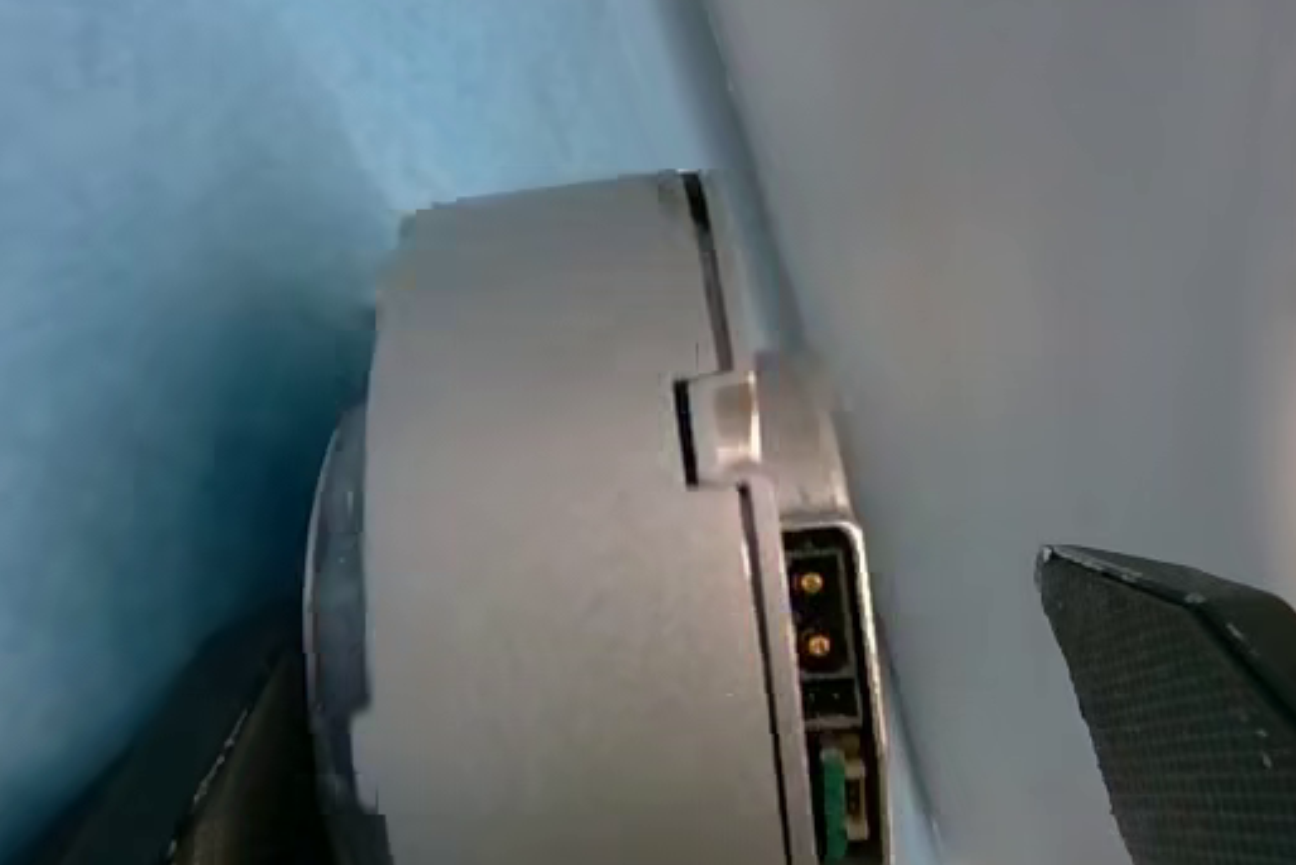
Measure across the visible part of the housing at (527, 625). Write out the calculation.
Actual span: about 4.9 cm
Edge pixels: (307, 639), (873, 604)
Span in pixels = sqrt((873 - 307)^2 + (639 - 604)^2) = 567 px
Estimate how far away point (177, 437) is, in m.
0.102
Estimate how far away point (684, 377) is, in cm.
7.7
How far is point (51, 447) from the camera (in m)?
0.087
